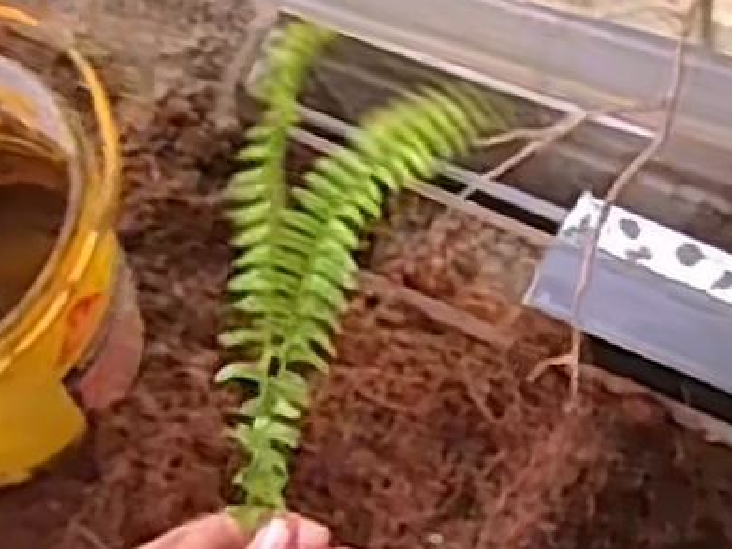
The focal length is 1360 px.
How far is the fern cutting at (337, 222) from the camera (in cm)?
55.7
